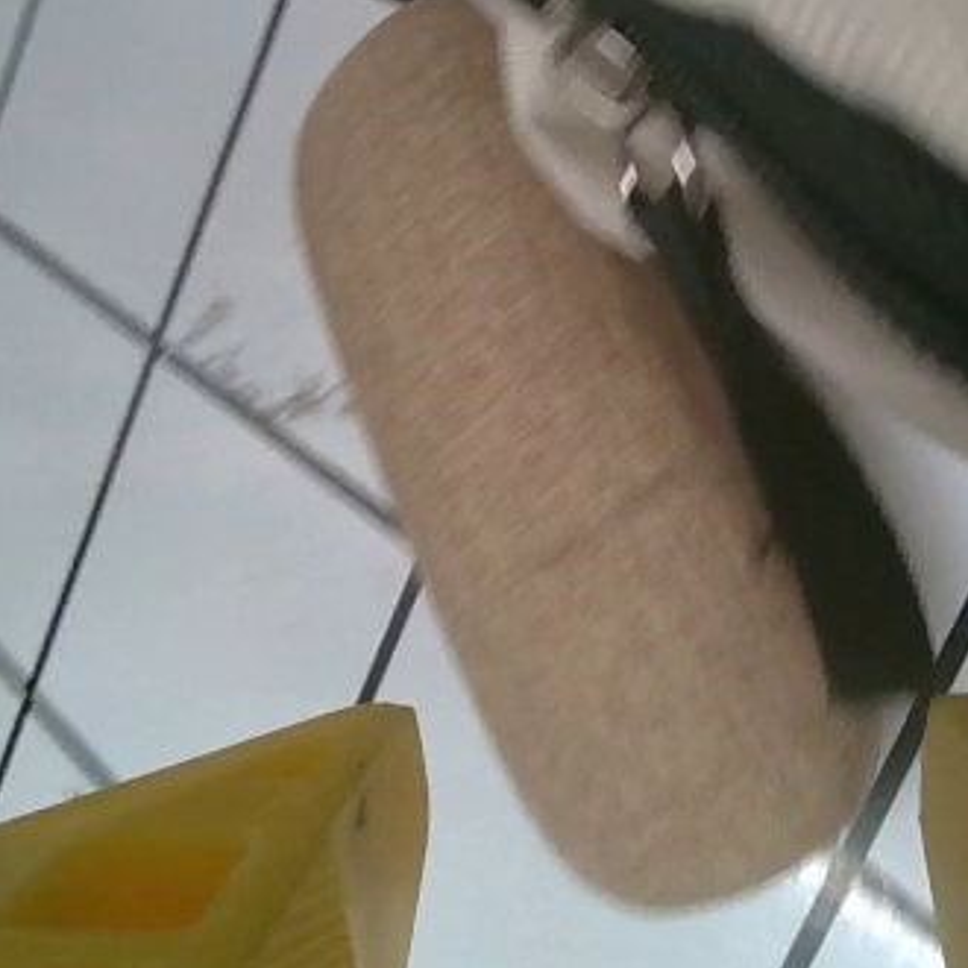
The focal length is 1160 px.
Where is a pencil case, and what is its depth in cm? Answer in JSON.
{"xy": [561, 500], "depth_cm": 17.3}
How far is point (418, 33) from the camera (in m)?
0.204
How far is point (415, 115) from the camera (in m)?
0.198
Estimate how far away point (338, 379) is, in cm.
25.1
